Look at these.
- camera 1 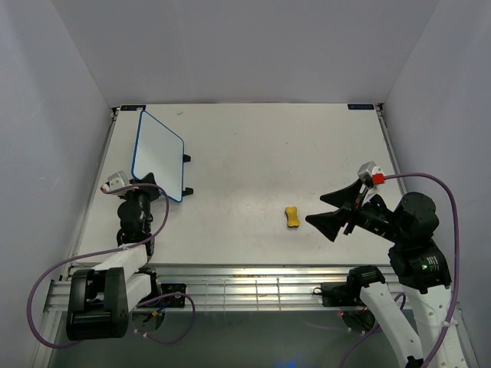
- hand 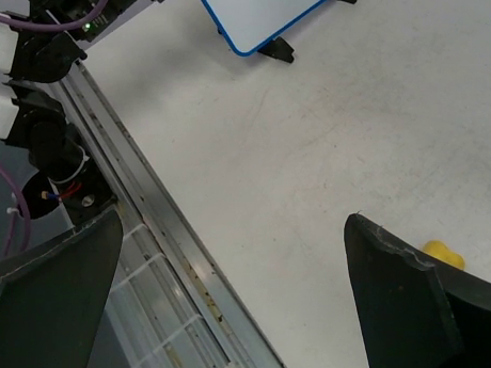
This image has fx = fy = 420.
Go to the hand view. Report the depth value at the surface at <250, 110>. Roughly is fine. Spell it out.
Fifty-nine centimetres

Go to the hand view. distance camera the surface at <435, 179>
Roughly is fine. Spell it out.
Forty-five centimetres

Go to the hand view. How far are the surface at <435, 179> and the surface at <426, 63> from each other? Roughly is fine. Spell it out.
Seventeen centimetres

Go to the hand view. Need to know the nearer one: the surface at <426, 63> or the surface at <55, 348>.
The surface at <55, 348>

